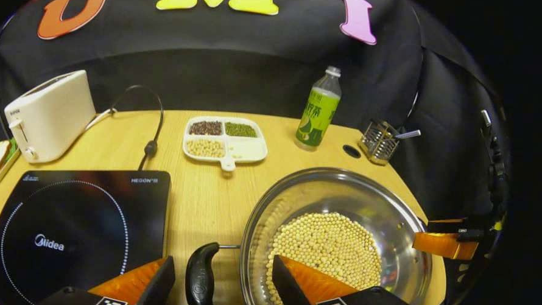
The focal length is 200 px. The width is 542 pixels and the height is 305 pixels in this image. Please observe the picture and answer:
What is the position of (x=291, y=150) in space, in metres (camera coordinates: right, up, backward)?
(0.042, 0.005, -0.401)

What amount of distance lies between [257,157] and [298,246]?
0.19 metres

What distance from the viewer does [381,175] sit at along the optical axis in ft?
1.39

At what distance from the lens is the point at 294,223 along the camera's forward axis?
0.742 ft

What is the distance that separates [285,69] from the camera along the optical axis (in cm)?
54.3

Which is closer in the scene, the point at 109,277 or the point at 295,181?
the point at 109,277

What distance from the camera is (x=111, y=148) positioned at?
276mm

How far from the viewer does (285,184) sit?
7.98 inches

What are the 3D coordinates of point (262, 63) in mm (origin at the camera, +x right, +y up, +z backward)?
(-10, 292, -512)

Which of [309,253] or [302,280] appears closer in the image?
[302,280]

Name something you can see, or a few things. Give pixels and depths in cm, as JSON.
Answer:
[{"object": "bench", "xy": [207, 200], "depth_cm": 24.7}, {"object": "induction cooktop", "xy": [75, 232], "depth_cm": 10.1}]

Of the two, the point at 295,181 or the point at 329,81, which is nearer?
the point at 295,181

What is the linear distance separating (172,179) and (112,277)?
0.19 metres

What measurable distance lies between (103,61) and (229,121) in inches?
16.67

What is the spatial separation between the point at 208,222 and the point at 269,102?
0.47m

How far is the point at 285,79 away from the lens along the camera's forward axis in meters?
0.56

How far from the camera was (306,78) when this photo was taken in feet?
1.90

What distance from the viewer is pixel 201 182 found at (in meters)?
0.27
